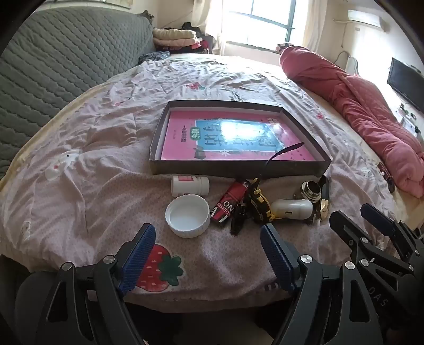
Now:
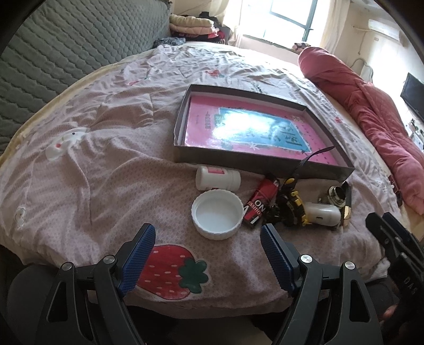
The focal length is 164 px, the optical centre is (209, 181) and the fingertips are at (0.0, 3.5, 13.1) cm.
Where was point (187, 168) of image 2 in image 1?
[163, 179]
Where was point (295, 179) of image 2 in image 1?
[259, 179]
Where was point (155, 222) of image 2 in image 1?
[137, 226]
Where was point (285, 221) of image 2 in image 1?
[254, 218]
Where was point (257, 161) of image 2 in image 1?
[228, 166]
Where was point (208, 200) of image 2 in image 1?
[180, 204]
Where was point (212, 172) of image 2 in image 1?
[182, 180]
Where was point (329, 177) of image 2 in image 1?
[305, 173]
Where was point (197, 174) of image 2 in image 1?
[171, 183]
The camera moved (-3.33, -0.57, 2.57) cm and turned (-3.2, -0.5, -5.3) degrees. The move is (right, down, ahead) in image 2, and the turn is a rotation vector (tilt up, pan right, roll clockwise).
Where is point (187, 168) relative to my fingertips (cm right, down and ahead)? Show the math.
In image 1: (163, 179)
Lens distortion: small
With the camera's turn undone = (163, 179) rotated by (3.2, 0.5, 5.3) degrees = (165, 166)
Shift in x = 165 − 187 = -22 px
Pixels from centre = 165 − 209 = -44 px
Depth = (focal length × move right − pixels from centre × move ahead) ÷ shift = (164 × (-3.33) − (-44) × 2.57) ÷ (-22) = (-546.12 − (-113.08)) ÷ (-22) = -433.04 ÷ (-22) = 19.7 cm
Right of the camera = (x − centre x) × depth ÷ focal length = (187 − 209) × 19.7 ÷ 164 = -2.6 cm
Down from the camera = (y − centre y) × depth ÷ focal length = (168 − 181) × 19.7 ÷ 164 = -1.6 cm
Offset = (right, down, depth) − fingertips = (-2.6, -1.6, 19.7) − (0.0, 3.5, 13.1) = (-2.6, -5.1, 6.6) cm
Between the fingers? no
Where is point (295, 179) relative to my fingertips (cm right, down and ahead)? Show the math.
In image 1: (259, 179)
Lens distortion: too large to triangulate
Estimated depth ≈ 16.2 cm
Right of the camera ≈ 9.5 cm
Down from the camera ≈ -0.2 cm
Offset = (right, down, depth) − fingertips = (9.5, -0.2, 16.2) − (0.0, 3.5, 13.1) = (9.5, -3.7, 3.1) cm
Between the fingers? no
